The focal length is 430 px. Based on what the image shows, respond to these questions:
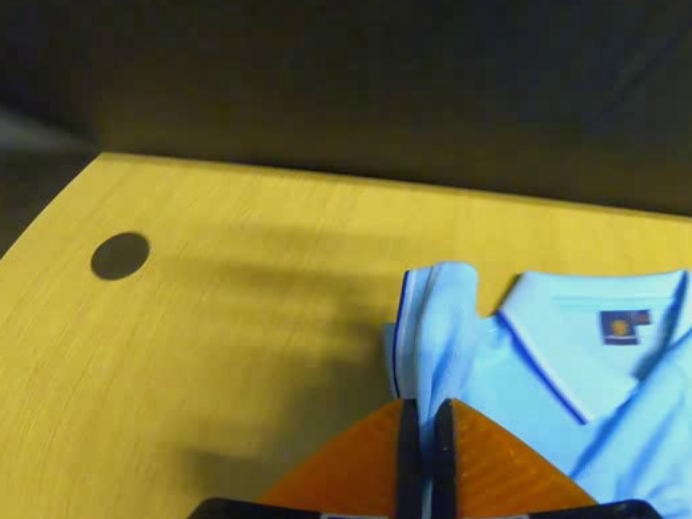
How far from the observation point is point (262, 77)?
0.26 meters

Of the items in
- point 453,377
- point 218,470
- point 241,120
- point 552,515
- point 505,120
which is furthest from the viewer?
point 241,120

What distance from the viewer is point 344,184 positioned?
0.35 metres

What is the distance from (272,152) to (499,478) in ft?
1.02

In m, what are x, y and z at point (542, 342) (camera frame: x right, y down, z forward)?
(0.116, 0.060, 0.234)

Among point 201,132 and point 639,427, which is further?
point 201,132

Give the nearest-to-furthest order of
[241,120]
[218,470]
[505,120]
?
[218,470] < [505,120] < [241,120]

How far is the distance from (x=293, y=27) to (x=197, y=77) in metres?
0.09

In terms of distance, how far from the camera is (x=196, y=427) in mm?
217

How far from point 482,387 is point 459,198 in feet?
0.58

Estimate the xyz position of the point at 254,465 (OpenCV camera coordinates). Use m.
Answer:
(-0.055, 0.128, 0.207)

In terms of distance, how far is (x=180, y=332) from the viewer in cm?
26.4

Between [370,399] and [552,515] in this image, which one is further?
[370,399]

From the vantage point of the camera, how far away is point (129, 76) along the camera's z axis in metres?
0.27

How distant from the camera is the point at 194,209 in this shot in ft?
1.12

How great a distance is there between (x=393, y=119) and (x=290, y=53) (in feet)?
0.28

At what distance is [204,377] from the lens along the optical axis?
0.24m

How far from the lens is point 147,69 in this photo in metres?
0.26

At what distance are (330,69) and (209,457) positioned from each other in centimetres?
26.7

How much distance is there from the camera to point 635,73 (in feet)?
0.61

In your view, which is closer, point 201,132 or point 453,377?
point 453,377

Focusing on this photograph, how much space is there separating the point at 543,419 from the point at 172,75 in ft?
1.16

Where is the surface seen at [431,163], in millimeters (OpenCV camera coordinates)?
(64, -83, 310)
